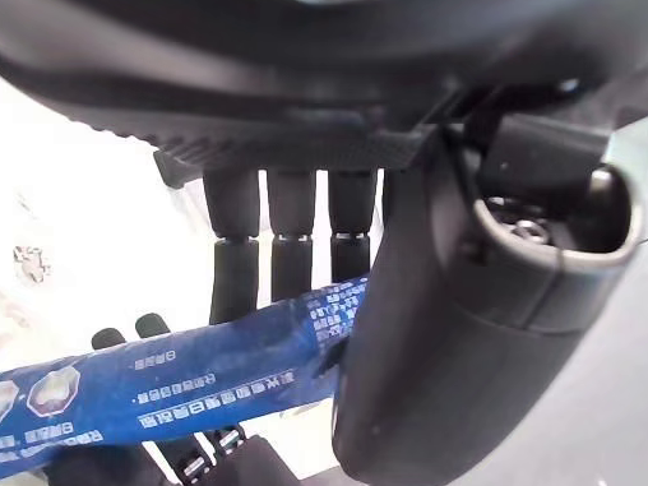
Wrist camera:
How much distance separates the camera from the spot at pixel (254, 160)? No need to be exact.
approximately 7 cm

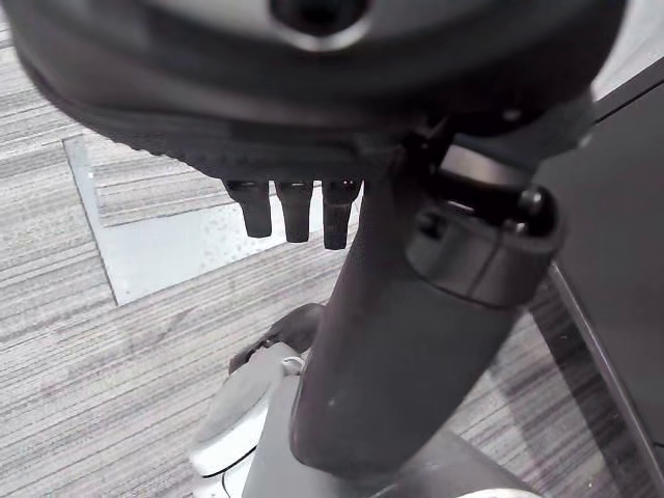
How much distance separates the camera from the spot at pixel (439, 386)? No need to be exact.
approximately 7 cm

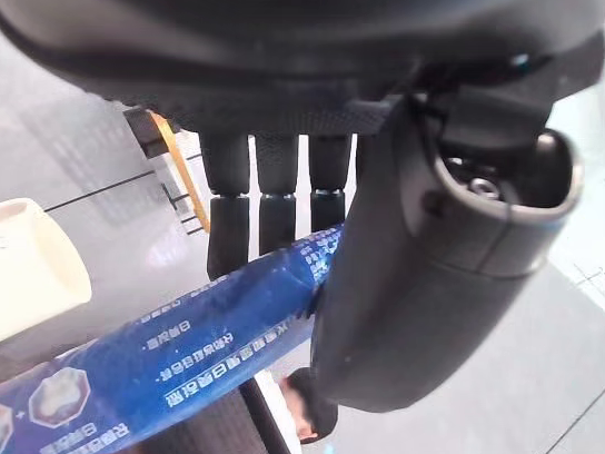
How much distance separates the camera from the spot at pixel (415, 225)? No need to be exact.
approximately 5 cm

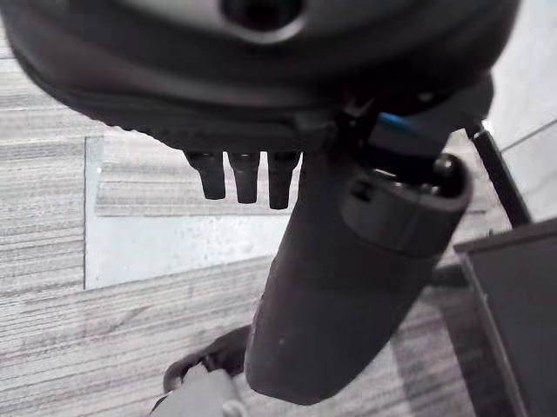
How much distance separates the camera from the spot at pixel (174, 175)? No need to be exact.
approximately 59 cm

